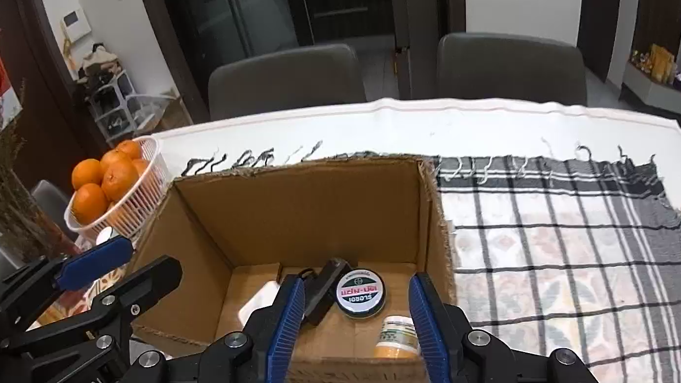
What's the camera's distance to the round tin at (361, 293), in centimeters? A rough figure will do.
About 27 centimeters.
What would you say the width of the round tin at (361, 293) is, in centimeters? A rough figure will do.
About 5 centimeters.
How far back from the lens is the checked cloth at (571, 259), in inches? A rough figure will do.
About 11 inches.
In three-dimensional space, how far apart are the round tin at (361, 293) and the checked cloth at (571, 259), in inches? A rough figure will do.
About 10 inches.
